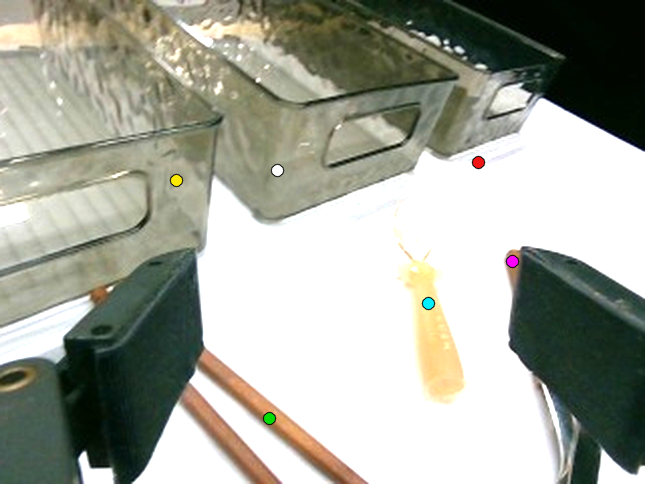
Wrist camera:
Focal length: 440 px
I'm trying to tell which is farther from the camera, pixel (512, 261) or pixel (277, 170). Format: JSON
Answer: {"answer": "pixel (512, 261)"}
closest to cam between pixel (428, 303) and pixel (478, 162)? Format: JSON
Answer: {"answer": "pixel (428, 303)"}
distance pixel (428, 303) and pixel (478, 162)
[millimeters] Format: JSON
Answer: {"answer_mm": 202}
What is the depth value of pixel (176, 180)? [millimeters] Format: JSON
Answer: {"answer_mm": 183}
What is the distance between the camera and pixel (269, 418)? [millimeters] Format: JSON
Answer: {"answer_mm": 170}
